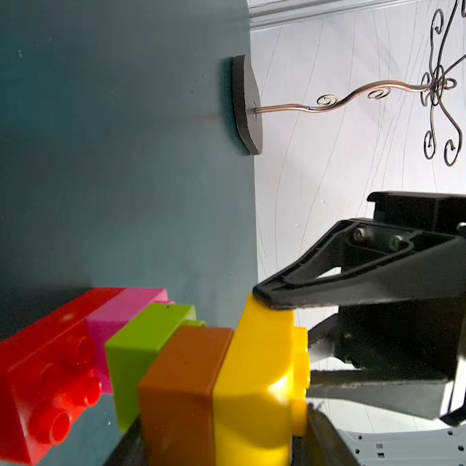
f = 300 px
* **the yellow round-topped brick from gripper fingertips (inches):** 1.3
